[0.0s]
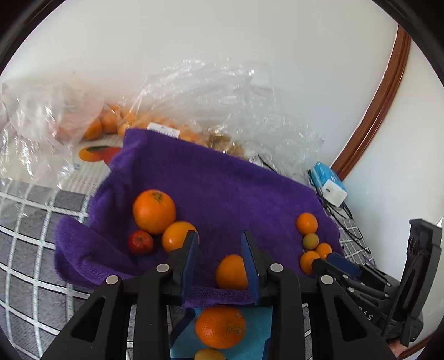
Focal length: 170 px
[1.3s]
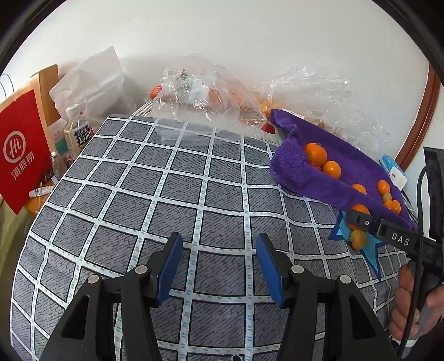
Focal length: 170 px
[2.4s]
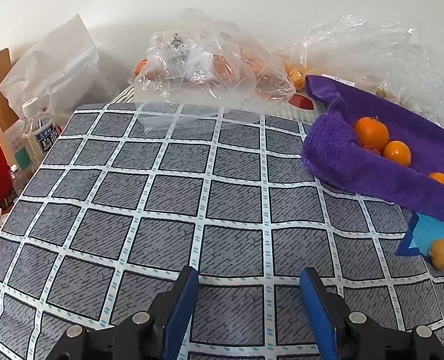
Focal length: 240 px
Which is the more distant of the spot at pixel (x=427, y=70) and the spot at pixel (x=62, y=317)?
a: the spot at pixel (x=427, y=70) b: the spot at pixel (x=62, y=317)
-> a
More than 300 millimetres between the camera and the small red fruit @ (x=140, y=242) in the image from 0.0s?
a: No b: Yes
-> a
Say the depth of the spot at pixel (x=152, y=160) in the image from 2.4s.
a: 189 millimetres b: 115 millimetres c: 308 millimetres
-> a
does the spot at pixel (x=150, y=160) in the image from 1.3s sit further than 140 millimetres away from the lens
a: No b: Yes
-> b
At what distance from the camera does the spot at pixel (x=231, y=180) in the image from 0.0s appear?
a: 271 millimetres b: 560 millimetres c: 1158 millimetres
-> a
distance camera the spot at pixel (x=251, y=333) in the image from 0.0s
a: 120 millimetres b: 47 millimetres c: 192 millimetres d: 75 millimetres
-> a
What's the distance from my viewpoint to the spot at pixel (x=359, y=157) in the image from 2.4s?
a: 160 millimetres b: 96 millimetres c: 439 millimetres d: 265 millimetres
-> a
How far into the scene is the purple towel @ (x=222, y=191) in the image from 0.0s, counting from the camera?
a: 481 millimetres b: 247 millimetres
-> b
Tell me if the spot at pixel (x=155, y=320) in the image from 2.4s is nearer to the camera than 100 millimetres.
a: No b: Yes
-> b
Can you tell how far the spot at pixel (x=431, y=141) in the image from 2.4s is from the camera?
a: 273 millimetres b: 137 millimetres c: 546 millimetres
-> a
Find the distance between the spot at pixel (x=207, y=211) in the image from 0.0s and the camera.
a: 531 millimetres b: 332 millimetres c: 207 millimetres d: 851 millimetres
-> c
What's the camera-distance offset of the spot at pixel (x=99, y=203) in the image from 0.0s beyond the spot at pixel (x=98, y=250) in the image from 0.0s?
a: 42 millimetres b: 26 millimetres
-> b
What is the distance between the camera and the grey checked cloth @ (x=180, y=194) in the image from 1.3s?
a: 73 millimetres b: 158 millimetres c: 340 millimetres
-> b
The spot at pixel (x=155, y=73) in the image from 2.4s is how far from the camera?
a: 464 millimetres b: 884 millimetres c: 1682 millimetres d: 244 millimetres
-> d
